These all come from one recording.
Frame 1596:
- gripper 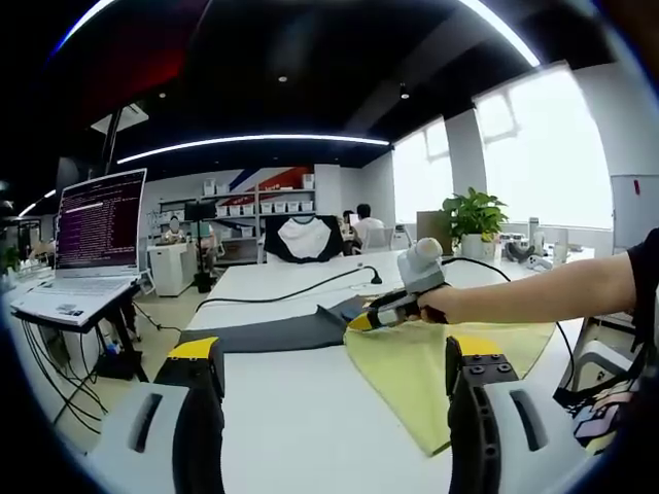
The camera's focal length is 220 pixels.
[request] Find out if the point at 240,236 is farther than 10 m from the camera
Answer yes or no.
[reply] no
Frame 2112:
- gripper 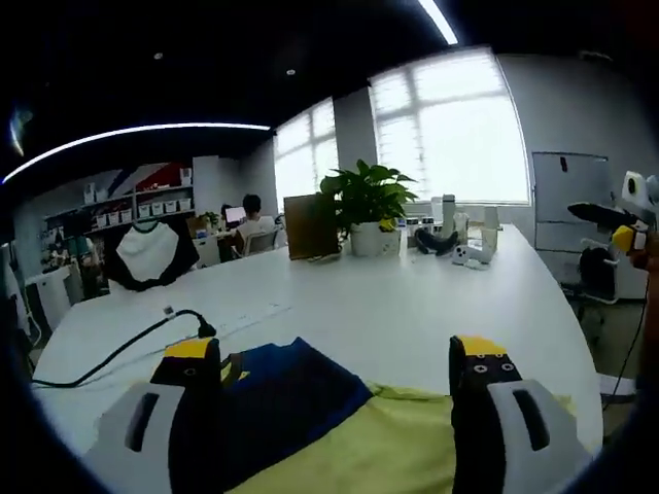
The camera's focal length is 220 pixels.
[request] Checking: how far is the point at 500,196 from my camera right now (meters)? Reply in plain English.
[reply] 1.68 m from the camera.
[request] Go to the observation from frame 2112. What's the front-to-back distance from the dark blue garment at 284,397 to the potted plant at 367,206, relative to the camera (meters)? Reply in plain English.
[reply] The gap is 0.60 m.
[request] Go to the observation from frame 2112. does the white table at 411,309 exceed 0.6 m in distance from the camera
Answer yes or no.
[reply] no
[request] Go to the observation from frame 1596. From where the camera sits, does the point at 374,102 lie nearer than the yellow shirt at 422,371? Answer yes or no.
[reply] no
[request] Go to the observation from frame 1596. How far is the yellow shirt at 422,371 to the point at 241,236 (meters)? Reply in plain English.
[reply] Best guess: 5.29 m.
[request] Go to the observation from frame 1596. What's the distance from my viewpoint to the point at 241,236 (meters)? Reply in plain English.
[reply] That's 4.92 m.
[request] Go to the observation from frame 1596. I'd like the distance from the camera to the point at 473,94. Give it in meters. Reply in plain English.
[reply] Its depth is about 2.06 m.
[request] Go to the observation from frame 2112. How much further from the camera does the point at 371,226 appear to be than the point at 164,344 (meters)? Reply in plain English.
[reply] 0.52 m more distance.
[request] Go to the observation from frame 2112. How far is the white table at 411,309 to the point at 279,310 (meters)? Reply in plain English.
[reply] Estimated: 0.27 m.
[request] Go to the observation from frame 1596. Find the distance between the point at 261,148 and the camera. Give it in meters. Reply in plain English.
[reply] Around 4.36 m.
